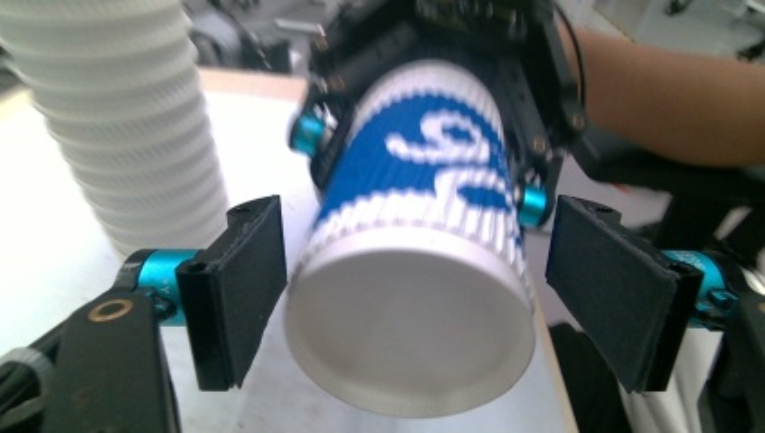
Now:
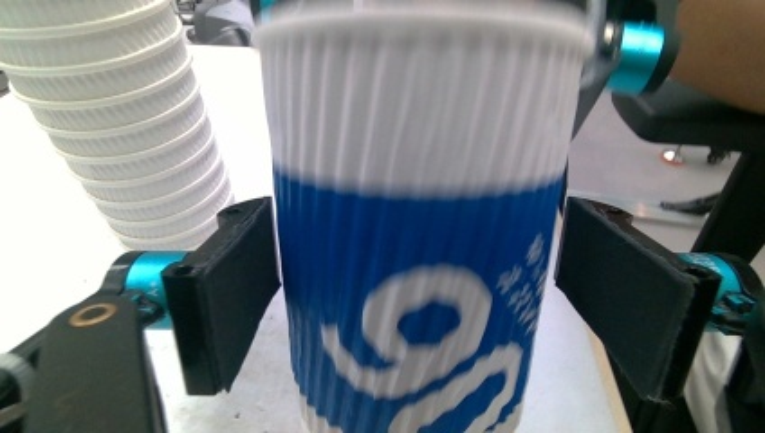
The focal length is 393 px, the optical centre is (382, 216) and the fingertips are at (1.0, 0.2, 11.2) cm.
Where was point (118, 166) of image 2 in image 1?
[119, 176]
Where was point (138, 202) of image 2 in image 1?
[135, 212]
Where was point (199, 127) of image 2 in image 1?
[202, 149]
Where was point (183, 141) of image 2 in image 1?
[185, 159]
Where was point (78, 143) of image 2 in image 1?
[86, 154]
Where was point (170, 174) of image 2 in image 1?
[169, 187]
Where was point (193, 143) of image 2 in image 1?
[195, 162]
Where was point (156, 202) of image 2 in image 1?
[155, 213]
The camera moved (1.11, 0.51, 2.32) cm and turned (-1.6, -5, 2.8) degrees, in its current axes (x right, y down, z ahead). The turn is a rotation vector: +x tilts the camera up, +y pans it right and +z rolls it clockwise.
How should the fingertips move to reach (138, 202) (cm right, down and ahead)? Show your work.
Same point in image 1: (135, 212)
Lens distortion: small
Without the rotation = (135, 212) rotated by (1.6, 5, -2.8) degrees = (180, 212)
Shift in x = 180 − 138 = 42 px
Pixels from centre = 180 − 382 = -202 px
Depth = (focal length × move right − pixels from centre × move ahead) ÷ shift = (393 × 1.11 − (-202) × 2.32) ÷ 42 = (436.23 − (-468.64)) ÷ 42 = 904.87 ÷ 42 = 21.5 cm
Right of the camera ≈ -13.5 cm
Down from the camera ≈ -0.8 cm
Offset = (right, down, depth) − fingertips = (-13.5, -0.8, 21.5) − (1.0, 0.2, 11.2) = (-14.5, -1.0, 10.3) cm
Would closing now pinch that exact spot? no
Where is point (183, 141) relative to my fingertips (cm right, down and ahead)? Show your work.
Same point in image 1: (185, 159)
Lens distortion: small
Without the rotation = (185, 159) rotated by (1.6, 5, -2.8) degrees = (223, 159)
Shift in x = 223 − 183 = 40 px
Pixels from centre = 223 − 382 = -159 px
Depth = (focal length × move right − pixels from centre × move ahead) ÷ shift = (393 × 1.11 − (-159) × 2.32) ÷ 40 = (436.23 − (-368.88)) ÷ 40 = 805.11 ÷ 40 = 20.1 cm
Right of the camera = (x − centre x) × depth ÷ focal length = (183 − 382) × 20.1 ÷ 393 = -10.2 cm
Down from the camera = (y − centre y) × depth ÷ focal length = (141 − 216) × 20.1 ÷ 393 = -3.8 cm
Offset = (right, down, depth) − fingertips = (-10.2, -3.8, 20.1) − (1.0, 0.2, 11.2) = (-11.2, -4.0, 8.9) cm
Would closing now pinch that exact spot? no
